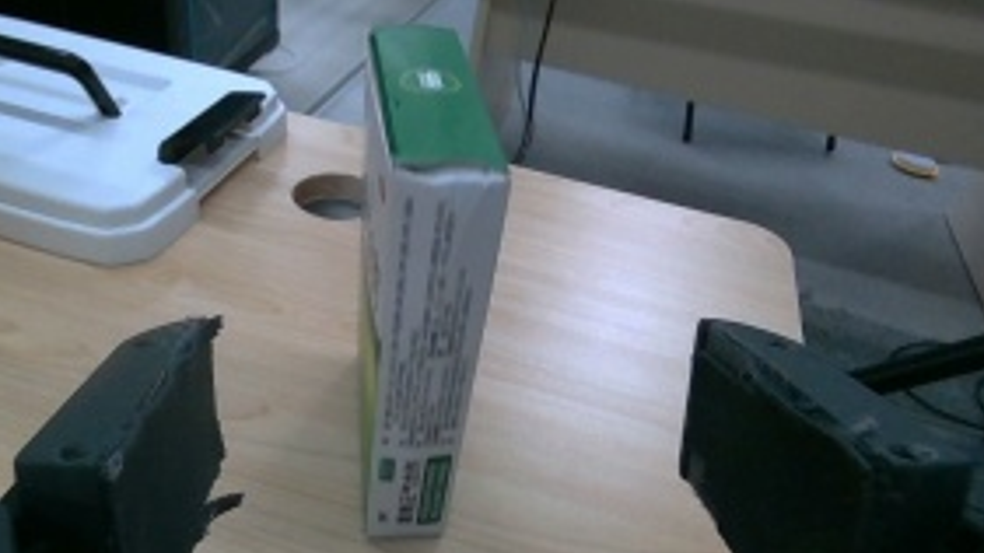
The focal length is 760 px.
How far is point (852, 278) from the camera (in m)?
1.570
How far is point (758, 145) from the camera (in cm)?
202.0
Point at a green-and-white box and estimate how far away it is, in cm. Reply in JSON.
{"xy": [435, 159], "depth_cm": 17.1}
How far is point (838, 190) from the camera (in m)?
1.859
